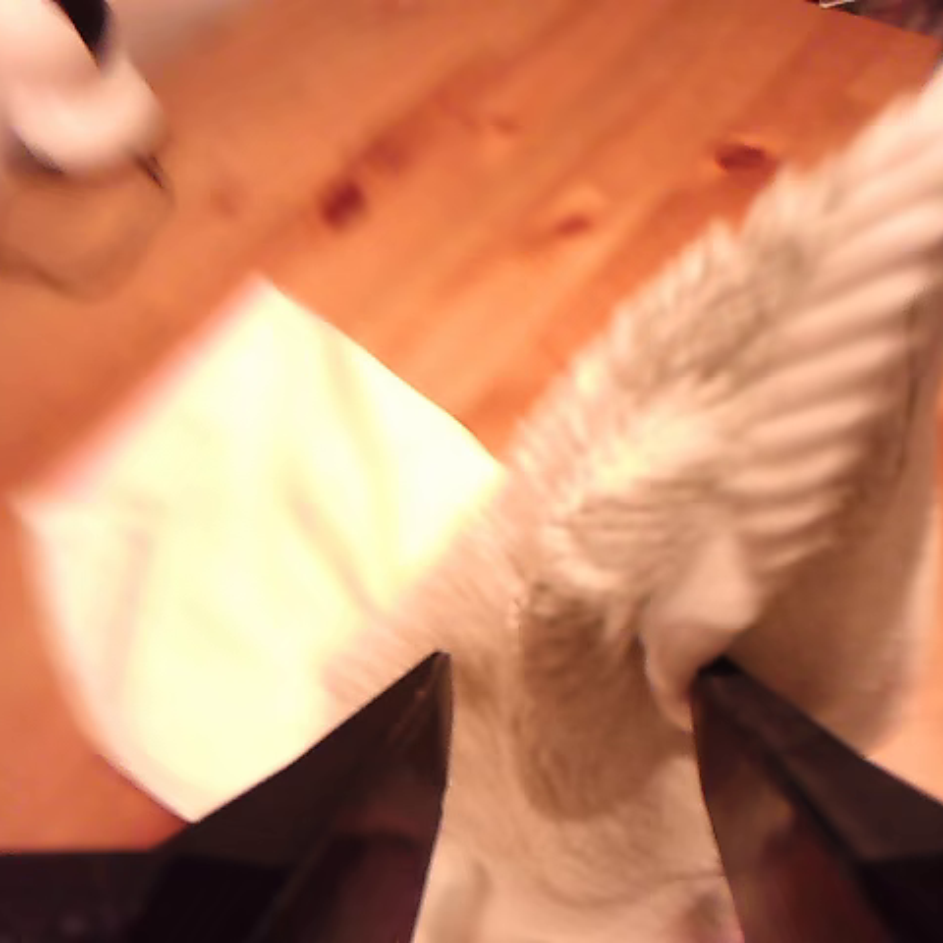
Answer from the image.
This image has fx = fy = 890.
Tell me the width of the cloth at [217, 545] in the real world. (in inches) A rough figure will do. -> 8 inches
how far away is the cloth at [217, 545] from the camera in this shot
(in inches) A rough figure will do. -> 16 inches
